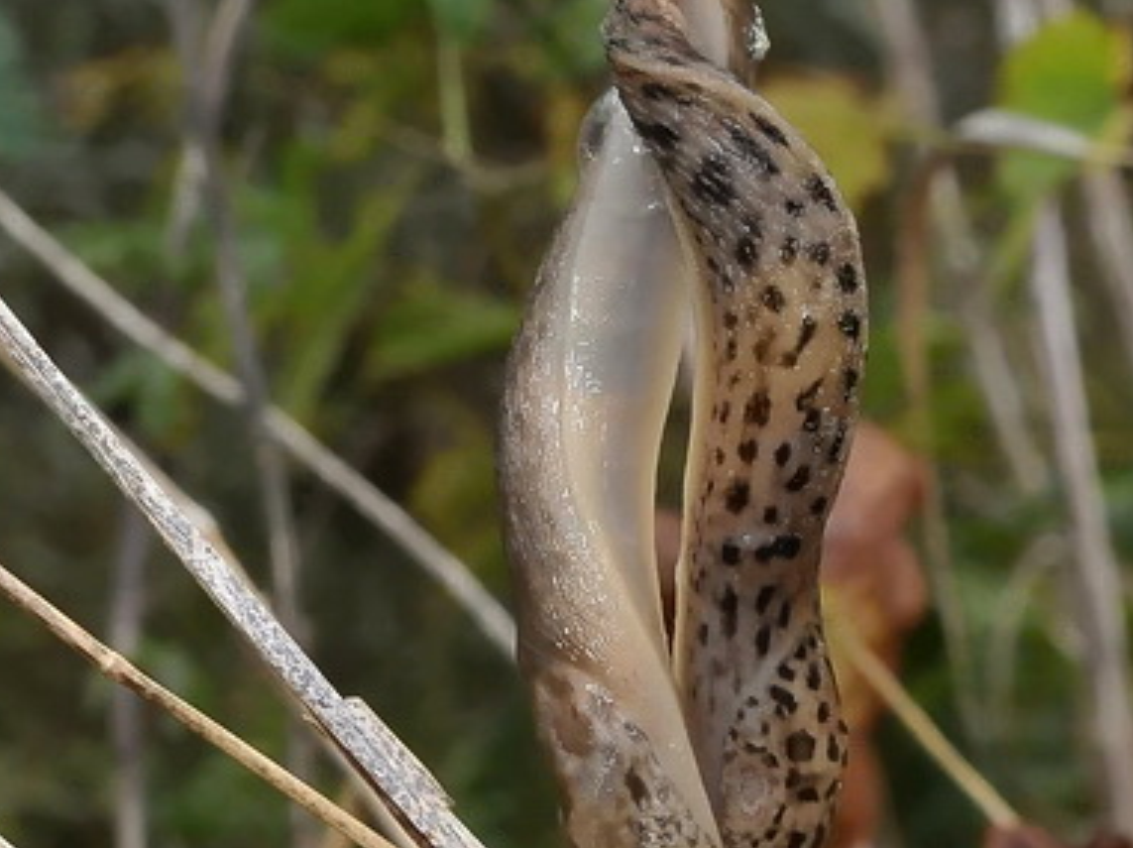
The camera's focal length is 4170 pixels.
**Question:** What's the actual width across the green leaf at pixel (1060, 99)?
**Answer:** 0.016 m

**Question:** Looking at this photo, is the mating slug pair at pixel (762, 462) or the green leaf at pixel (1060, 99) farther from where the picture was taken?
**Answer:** the green leaf

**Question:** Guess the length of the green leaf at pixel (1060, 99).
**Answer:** 0.033 m

